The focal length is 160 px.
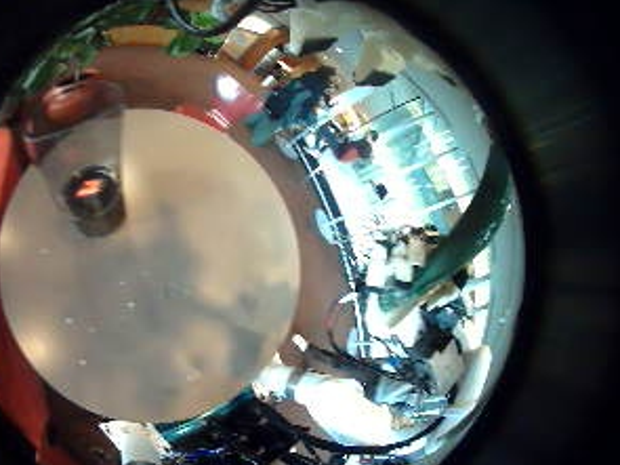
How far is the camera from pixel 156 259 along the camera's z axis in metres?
0.201

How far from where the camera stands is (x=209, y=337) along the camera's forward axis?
236 mm

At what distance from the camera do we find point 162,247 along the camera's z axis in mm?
220

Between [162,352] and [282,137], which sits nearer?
[162,352]

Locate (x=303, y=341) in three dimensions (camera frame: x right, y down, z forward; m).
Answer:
(0.018, 1.129, 1.460)

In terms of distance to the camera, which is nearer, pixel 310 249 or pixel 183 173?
pixel 183 173

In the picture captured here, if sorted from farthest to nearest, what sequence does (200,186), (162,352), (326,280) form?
(326,280) > (200,186) > (162,352)

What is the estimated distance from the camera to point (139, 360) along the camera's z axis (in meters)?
0.100

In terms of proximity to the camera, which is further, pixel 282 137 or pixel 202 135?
pixel 282 137

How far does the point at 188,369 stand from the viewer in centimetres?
16.9

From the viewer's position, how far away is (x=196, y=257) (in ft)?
0.916

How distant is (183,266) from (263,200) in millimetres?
369

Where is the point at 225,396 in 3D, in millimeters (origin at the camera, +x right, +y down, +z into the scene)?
(-149, 378, 204)

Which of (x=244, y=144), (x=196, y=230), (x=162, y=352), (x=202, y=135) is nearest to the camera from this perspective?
(x=162, y=352)

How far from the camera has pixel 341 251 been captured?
130.97 inches

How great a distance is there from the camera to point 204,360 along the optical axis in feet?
0.677

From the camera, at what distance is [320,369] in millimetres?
1555

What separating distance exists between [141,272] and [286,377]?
454mm

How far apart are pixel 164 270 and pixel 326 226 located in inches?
116.43

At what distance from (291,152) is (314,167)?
2.022ft

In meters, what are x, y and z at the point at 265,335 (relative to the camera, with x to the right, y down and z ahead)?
(-0.101, 0.281, 0.364)

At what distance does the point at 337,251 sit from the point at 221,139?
2.980 m

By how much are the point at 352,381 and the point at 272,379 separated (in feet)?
0.737
